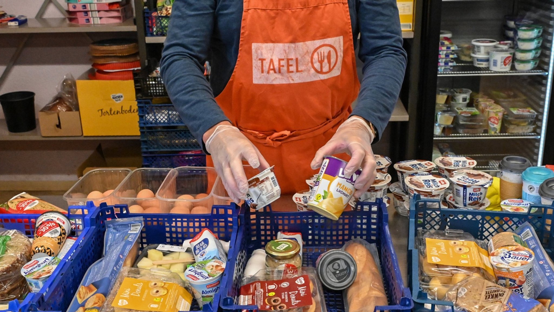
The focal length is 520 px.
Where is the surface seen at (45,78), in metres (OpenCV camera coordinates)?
(-1.70, -0.57, 3.82)

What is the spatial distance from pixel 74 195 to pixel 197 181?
0.39 m

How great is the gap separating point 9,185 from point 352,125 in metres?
3.70

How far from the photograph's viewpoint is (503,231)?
1384 mm

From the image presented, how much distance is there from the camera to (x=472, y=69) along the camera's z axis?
3309 millimetres

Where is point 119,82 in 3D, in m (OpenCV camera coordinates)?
(-0.96, -0.45, 3.18)

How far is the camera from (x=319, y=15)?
5.22ft

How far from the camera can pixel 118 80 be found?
321 cm

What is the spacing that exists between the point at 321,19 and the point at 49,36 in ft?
9.15

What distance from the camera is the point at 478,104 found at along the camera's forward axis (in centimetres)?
340

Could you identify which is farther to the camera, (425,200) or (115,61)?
(115,61)

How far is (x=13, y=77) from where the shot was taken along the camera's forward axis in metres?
3.83

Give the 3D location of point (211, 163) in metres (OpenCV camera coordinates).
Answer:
(-0.23, 0.03, 1.84)

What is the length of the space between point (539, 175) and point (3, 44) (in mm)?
3651

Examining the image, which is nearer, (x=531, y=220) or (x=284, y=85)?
(x=531, y=220)

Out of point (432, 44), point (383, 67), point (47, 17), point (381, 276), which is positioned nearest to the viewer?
point (381, 276)

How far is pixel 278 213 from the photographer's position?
1.35 meters

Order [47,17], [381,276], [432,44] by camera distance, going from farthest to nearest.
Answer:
[47,17] > [432,44] > [381,276]

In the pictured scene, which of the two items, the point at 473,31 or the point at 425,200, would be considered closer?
the point at 425,200

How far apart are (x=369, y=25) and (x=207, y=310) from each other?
1006 mm

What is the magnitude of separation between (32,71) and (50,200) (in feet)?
3.14

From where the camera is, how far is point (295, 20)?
1587mm

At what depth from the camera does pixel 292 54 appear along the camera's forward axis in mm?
1597
